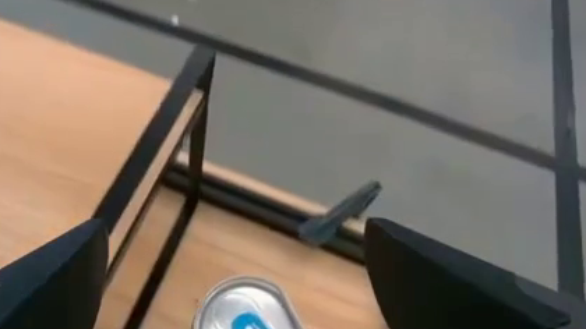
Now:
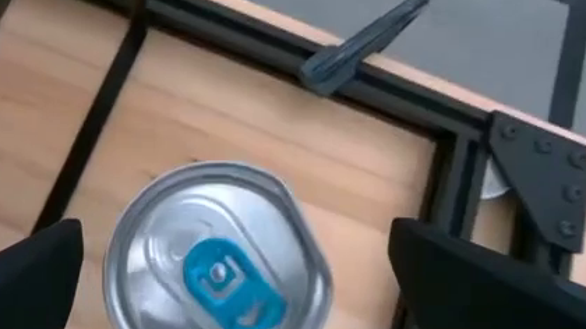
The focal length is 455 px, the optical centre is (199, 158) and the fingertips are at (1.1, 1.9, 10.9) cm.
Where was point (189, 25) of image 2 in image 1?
[225, 200]
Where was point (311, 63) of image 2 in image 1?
[306, 225]
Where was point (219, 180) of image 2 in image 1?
[247, 285]
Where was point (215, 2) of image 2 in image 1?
[242, 187]
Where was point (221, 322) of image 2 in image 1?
out of view
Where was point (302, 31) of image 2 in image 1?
[301, 206]
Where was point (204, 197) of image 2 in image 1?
[240, 293]
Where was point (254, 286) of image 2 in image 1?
out of view
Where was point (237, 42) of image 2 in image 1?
[257, 212]
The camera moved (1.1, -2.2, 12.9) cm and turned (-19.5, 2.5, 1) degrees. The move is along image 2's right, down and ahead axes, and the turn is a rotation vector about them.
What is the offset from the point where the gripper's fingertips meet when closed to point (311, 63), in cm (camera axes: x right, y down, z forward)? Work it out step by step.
In image 1: (306, 225)
Lens distortion: small
Corrected for the turn = (306, 225) rotated by (19.5, -2.5, -1) degrees = (286, 67)
Disparity in x = 286 − 311 = -25 px
Pixels from centre = 286 − 199 = 87 px
Depth = (focal length × move right − pixels from centre × move ahead) / disparity = (455 × 1.1 − 87 × 12.9) / (-25) = (500.5 − 1122.3) / (-25) = -621.8 / (-25) = 24.9 cm
Right of the camera = (x − centre x) × depth / focal length = (311 − 199) × 24.9 / 455 = 6.1 cm
Down from the camera = (y − centre y) × depth / focal length = (63 − 158) × 24.9 / 455 = -5.2 cm
From the fingertips = (right, down, depth) − fingertips = (6.1, -5.2, 24.9) − (1.1, 1.9, 10.9) = (5.0, -7.1, 14.0) cm
Would the fingertips close on that exact spot? no
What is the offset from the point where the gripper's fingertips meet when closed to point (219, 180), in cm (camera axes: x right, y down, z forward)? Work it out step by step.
In image 1: (247, 285)
Lens distortion: small
Corrected for the turn = (247, 285) rotated by (19.5, -2.5, -1) degrees = (226, 126)
Disparity in y = 126 − 180 = -54 px
Pixels from centre = 126 − 158 = -32 px
Depth = (focal length × move down − pixels from centre × move ahead) / disparity = (455 × (-2.2) − (-32) × 12.9) / (-54) = (-1001 − (-412.8)) / (-54) = -588.2 / (-54) = 10.9 cm
Right of the camera = (x − centre x) × depth / focal length = (219 − 199) × 10.9 / 455 = 0.5 cm
Down from the camera = (y − centre y) × depth / focal length = (180 − 158) × 10.9 / 455 = 0.5 cm
From the fingertips = (right, down, depth) − fingertips = (0.5, 0.5, 10.9) − (1.1, 1.9, 10.9) = (-0.6, -1.4, 0.0) cm
Would the fingertips close on that exact spot? maybe
